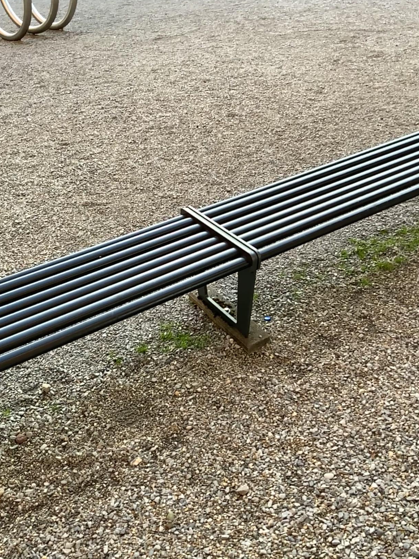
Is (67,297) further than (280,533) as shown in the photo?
Yes

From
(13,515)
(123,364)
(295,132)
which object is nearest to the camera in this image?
(13,515)

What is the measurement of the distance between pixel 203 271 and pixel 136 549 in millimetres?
949

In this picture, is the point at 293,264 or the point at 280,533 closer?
the point at 280,533

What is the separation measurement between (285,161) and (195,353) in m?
2.24

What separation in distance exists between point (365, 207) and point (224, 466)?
127cm

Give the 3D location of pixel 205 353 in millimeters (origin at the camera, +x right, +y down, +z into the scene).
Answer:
(-15, 319, 2352)

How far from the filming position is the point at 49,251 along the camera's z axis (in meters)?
3.23

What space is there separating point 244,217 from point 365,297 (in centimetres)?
74

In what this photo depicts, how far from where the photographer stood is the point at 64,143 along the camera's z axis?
4722 millimetres

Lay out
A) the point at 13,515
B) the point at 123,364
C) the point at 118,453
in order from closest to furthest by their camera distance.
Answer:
the point at 13,515 < the point at 118,453 < the point at 123,364

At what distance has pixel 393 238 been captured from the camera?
9.71 feet

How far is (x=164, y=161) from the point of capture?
4.23 metres

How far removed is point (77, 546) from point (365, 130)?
12.6 ft

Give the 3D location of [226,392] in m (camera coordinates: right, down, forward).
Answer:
(0.07, 0.44, 2.15)

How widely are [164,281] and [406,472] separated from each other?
1017mm

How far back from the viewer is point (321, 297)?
8.63 ft

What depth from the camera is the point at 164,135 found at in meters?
4.70

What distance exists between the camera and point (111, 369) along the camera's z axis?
90.5 inches

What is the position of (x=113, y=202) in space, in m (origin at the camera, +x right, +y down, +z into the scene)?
(-0.66, -0.53, 3.71)

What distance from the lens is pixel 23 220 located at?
3.55 meters

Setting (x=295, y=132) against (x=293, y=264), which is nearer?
(x=293, y=264)

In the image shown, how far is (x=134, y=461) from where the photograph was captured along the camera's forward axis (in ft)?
6.16
